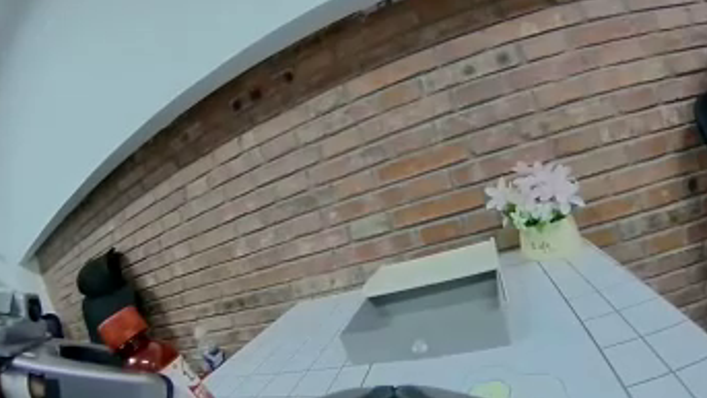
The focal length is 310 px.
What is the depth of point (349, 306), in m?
0.76
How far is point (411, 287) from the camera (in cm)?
53.7
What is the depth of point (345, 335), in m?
0.46
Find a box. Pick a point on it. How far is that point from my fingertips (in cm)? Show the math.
Where the fingertips would meet: pixel (369, 387), depth ≈ 10.7 cm
Box: pixel (433, 306), depth ≈ 54.5 cm
Forward = object depth - fingertip depth = 54.5 - 10.7 = 43.8 cm
Right of the fingertips ≈ 8.7 cm
Down from the fingertips ≈ 6.4 cm
Total distance = sqrt(forward^2 + right^2 + down^2) = sqrt(43.8^2 + 8.7^2 + 6.4^2) = 45.1 cm
